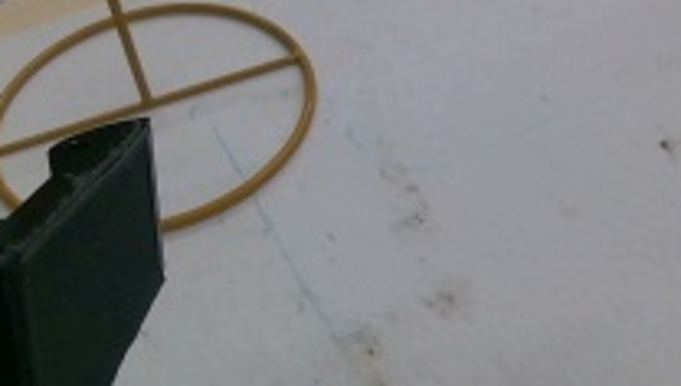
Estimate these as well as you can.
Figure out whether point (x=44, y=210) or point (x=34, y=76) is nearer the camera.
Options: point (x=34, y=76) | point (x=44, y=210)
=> point (x=44, y=210)
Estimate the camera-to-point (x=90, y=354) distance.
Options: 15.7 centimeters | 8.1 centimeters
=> 8.1 centimeters
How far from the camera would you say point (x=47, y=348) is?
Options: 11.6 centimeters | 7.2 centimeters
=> 7.2 centimeters
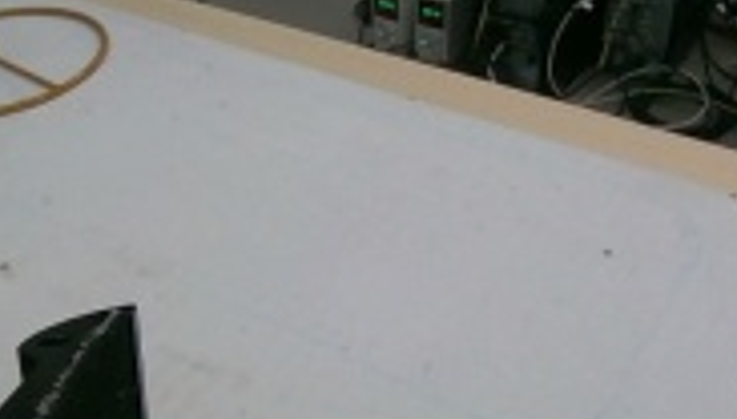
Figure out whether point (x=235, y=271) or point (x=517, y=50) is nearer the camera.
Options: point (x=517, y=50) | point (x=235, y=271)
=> point (x=235, y=271)
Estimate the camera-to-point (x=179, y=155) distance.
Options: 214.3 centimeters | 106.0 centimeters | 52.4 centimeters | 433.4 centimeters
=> 52.4 centimeters
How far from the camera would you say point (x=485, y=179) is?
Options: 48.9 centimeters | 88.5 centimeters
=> 48.9 centimeters
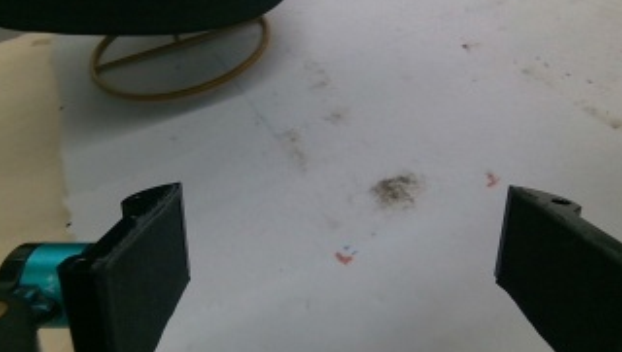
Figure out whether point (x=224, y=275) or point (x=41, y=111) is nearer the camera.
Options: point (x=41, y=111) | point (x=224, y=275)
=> point (x=224, y=275)
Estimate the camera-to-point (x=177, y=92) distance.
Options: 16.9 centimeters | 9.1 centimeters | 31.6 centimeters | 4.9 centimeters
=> 31.6 centimeters
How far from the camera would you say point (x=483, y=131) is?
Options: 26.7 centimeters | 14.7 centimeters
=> 26.7 centimeters
